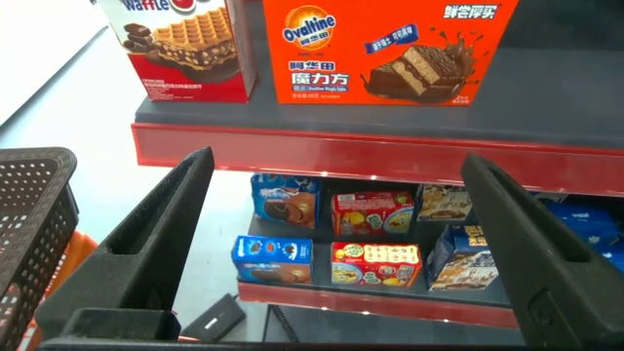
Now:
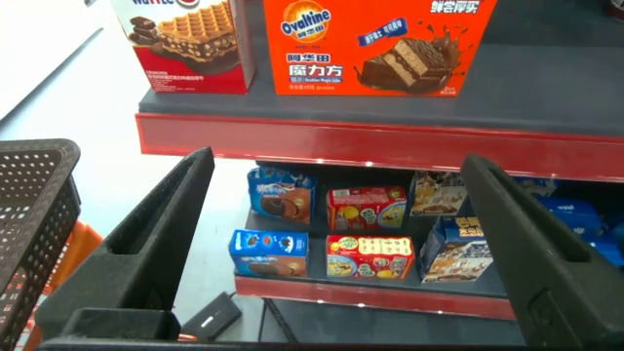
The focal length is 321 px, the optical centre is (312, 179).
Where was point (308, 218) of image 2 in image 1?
[313, 223]
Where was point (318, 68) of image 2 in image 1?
[322, 76]
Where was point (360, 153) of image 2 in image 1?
[365, 166]
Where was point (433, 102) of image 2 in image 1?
[444, 112]
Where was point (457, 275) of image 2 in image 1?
[466, 284]
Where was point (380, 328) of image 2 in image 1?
[385, 332]
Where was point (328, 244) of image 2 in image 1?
[332, 251]
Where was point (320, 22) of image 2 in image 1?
[324, 29]
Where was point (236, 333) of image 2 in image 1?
[240, 335]
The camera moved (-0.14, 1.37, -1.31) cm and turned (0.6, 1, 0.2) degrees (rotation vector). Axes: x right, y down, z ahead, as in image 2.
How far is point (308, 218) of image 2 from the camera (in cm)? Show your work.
Match in image 1: (313, 223)
Lens distortion: small
Without the rotation = (313, 223) rotated by (-0.6, -1, -0.2) degrees = (308, 226)
Disparity in y = 226 - 218 = 8 px, too small to triangulate
Depth by eye ≈ 59.5 cm
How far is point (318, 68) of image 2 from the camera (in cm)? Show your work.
Match in image 1: (322, 76)
Lens distortion: small
Without the rotation = (322, 76) rotated by (-0.6, -1, -0.2) degrees = (316, 80)
Disparity in y = 80 - 68 = 12 px
Pixels from centre = 80 - 179 = -99 px
Depth = (focal length · move down - pixels from centre · move ahead) / disparity = (321 · 1.37 - (-99) · (-1.31)) / 12 = (439.77 - 129.69) / 12 = 310.08 / 12 = 25.8 cm
